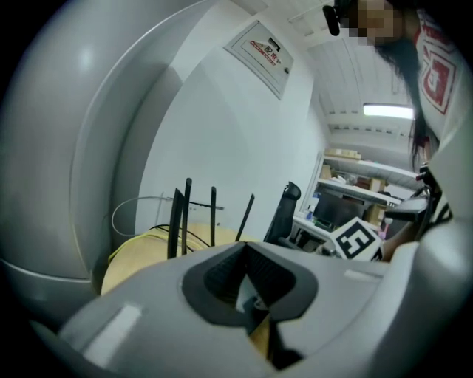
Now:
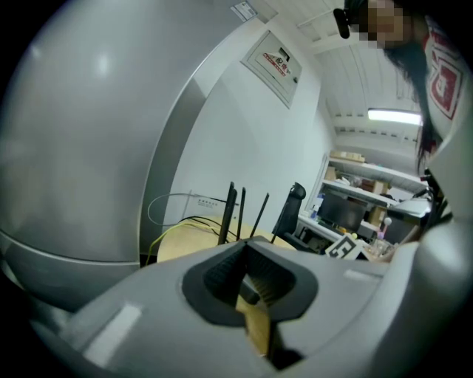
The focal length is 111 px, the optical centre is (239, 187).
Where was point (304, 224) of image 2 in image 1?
[300, 226]
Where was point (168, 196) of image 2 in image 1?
[136, 200]
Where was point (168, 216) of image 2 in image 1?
[138, 224]
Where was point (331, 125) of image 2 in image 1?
[325, 122]
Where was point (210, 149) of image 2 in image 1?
[184, 143]
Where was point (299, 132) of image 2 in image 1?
[292, 126]
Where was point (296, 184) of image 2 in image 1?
[290, 183]
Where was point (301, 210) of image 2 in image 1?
[296, 211]
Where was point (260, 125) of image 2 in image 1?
[246, 115]
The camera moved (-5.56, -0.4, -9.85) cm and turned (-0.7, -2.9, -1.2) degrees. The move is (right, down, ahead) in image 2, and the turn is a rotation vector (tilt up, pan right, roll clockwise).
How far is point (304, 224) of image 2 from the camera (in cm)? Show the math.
Same point in image 1: (300, 226)
Lens distortion: too large to triangulate
Depth by eye ~ 127.7 cm
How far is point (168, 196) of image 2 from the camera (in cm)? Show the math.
Same point in image 1: (136, 200)
Lens distortion: too large to triangulate
Depth by eye ~ 46.9 cm
